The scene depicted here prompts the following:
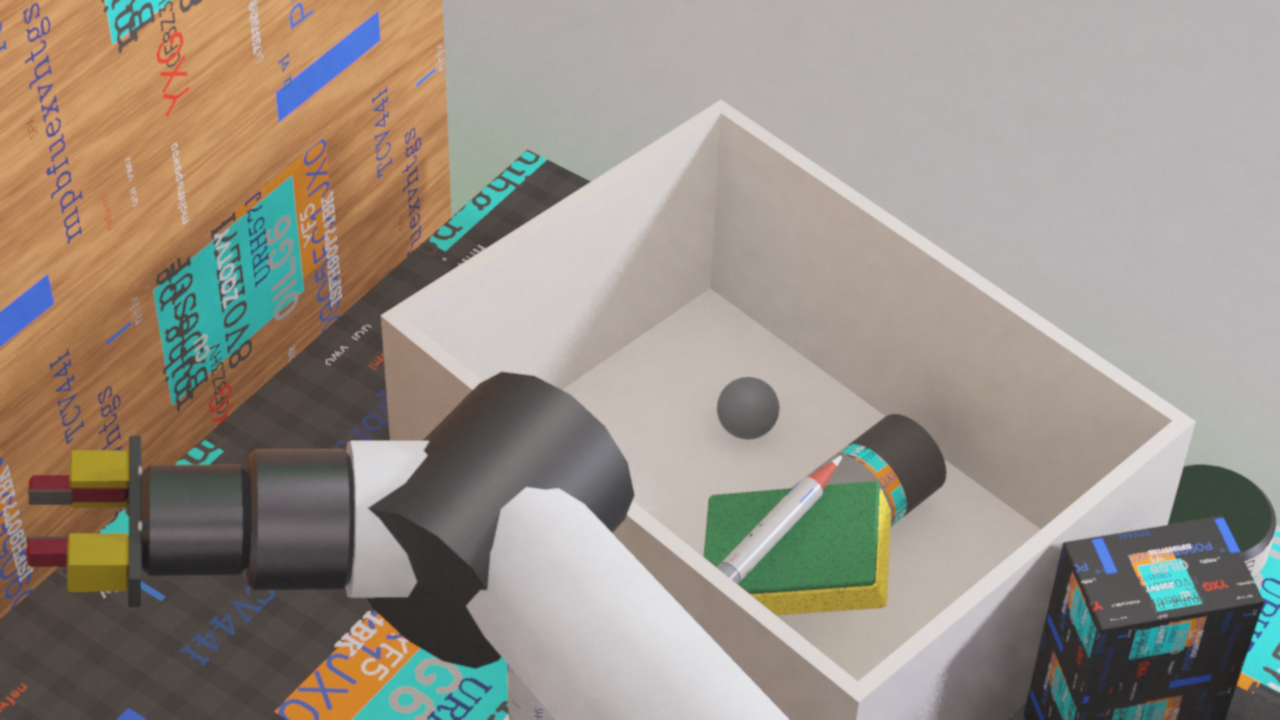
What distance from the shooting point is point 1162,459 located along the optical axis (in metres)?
1.510

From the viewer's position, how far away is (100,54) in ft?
5.177

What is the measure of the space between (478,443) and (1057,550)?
1.314 feet

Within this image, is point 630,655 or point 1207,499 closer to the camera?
point 630,655

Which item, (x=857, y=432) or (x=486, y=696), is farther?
(x=857, y=432)

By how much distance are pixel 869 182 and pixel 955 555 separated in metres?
1.401

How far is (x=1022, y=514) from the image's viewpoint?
5.506ft

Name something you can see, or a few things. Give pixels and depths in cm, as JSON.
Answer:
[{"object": "box", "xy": [1146, 626], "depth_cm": 141.2}, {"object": "ball", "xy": [748, 408], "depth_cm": 169.0}]

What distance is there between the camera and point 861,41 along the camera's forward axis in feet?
10.475

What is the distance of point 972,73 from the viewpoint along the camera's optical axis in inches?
124.21

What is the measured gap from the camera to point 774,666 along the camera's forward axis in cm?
141.8

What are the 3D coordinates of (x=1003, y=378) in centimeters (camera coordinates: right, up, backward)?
(23.3, -1.2, -161.8)

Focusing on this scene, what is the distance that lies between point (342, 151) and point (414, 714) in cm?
49.1

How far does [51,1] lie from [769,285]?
53.3 cm

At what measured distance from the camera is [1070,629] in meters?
1.457

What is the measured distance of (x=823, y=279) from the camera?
170.9cm

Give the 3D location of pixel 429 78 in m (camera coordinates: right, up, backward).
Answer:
(-0.161, 0.215, -1.928)

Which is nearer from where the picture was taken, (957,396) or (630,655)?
(630,655)
